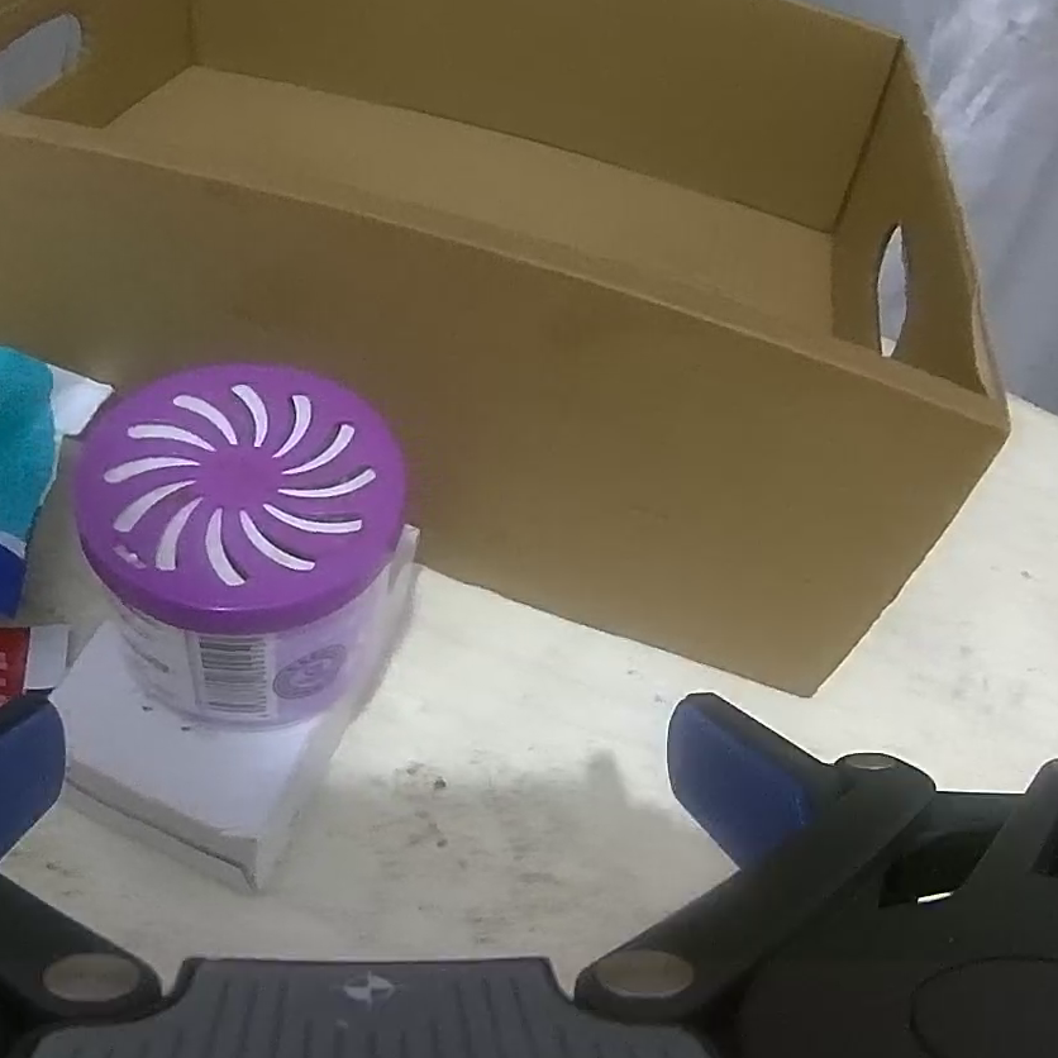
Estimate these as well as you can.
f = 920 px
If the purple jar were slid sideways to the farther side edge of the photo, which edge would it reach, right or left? right
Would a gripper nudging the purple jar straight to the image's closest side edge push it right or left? left
